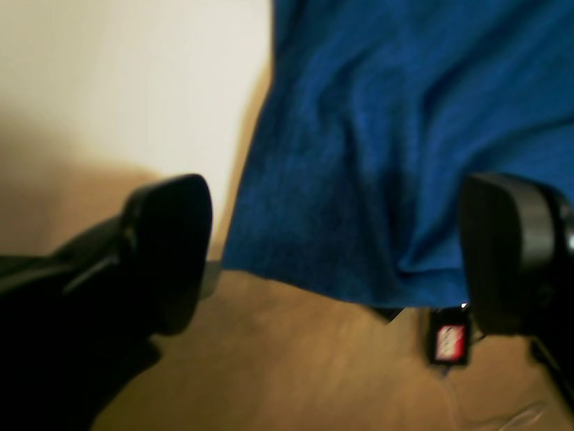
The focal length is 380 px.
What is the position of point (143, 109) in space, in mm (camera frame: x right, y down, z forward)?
(-55, -41, 158)

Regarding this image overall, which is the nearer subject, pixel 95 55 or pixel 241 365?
pixel 95 55

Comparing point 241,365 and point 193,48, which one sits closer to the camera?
point 193,48

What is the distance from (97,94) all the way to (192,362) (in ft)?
3.299

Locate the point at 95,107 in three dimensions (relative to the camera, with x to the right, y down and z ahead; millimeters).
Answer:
(-75, -42, 162)

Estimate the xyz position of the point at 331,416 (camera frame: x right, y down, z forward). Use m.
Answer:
(0.122, 0.539, 1.002)

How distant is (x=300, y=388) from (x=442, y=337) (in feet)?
1.317

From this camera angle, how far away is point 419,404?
93.7 cm

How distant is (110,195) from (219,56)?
7.3cm

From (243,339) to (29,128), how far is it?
90.7 centimetres

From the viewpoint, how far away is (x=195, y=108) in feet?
0.506

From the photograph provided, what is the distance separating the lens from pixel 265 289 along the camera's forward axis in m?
0.964

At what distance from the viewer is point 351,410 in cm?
98.5

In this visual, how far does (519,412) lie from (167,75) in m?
1.118

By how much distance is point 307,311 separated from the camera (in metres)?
0.954

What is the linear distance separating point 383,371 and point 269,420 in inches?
13.69

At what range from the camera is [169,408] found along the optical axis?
109.1 centimetres

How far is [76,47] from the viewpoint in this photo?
0.158 meters

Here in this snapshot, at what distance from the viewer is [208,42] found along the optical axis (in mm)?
147

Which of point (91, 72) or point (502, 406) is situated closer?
point (91, 72)

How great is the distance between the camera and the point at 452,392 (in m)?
0.909
